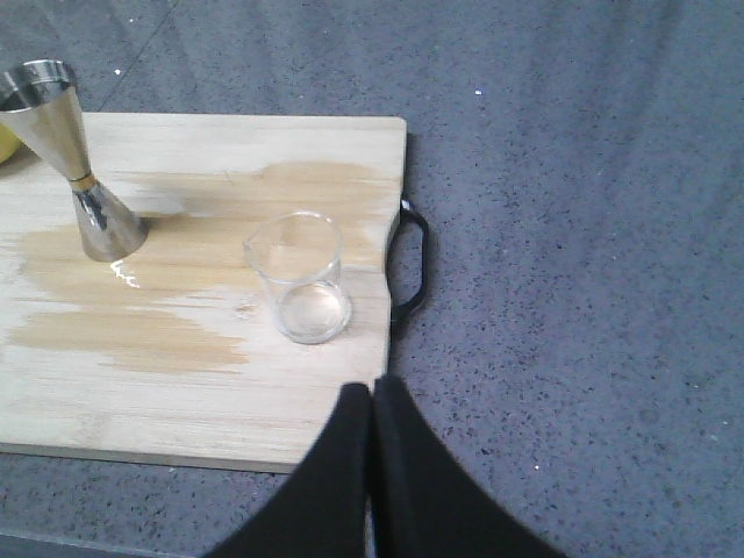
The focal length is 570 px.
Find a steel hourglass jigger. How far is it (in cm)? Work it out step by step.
Location: (73, 158)
Opposite edges: (22, 65), (111, 261)
Span in the image = sqrt((111 - 22)^2 + (261 - 65)^2) = 215 px
True span ≈ 12.1 cm
Depth = focal length * true span / span in the image = 570 * 12.1 / 215 = 32.1 cm
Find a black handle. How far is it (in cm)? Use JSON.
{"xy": [409, 262], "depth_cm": 37.0}
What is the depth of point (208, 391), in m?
0.299
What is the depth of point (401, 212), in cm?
38.7
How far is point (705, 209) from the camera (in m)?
0.385
